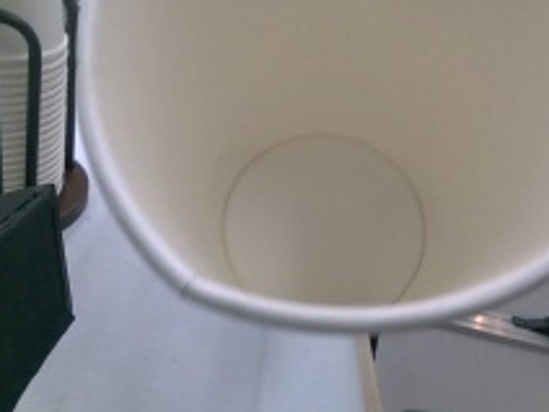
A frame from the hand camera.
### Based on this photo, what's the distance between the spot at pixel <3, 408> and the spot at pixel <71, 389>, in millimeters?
Around 192 millimeters.

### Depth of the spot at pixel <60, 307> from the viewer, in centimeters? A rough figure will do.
Somewhere near 9 centimeters.

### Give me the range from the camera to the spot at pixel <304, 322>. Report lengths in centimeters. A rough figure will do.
7 centimeters or so.

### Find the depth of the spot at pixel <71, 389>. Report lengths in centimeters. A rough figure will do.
Roughly 25 centimeters from the viewpoint.

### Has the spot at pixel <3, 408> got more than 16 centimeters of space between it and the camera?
No

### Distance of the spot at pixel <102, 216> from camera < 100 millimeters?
No

